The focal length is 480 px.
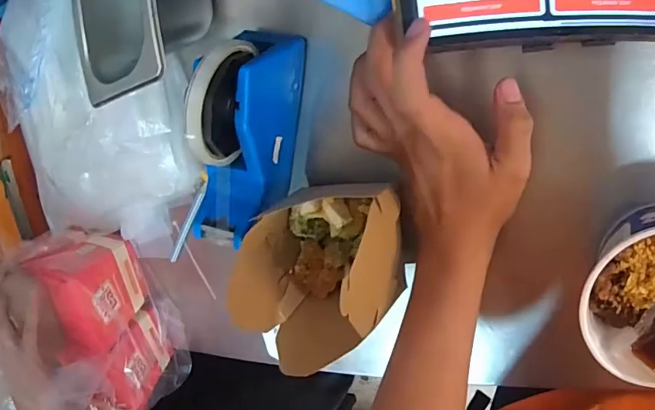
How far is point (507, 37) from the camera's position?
0.257 m

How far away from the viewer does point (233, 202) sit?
0.364m

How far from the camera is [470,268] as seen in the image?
0.309 m

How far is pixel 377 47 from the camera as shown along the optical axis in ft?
0.936

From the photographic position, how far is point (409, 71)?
0.254 metres

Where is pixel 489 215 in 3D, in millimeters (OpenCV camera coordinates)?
(105, 6, 296)

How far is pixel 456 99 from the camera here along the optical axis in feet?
1.216

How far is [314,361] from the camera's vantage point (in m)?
0.340

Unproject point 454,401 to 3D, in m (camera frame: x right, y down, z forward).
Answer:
(0.086, 0.142, 0.313)

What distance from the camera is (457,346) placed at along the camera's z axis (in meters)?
0.315

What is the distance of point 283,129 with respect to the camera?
371 mm
